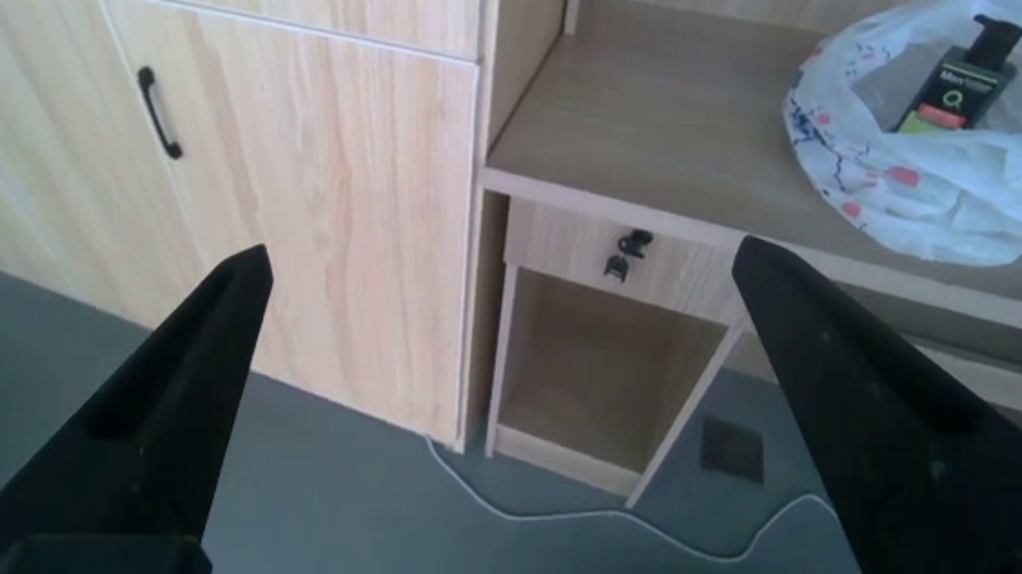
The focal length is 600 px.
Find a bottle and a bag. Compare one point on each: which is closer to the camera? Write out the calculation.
Bottle: pixel (972, 77), depth ≈ 56.0 cm
Bag: pixel (926, 188), depth ≈ 49.5 cm
Compare the depths: 49.5 < 56.0
Closer: bag
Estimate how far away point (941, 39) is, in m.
0.582
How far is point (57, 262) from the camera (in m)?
1.092
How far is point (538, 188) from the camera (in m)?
0.578
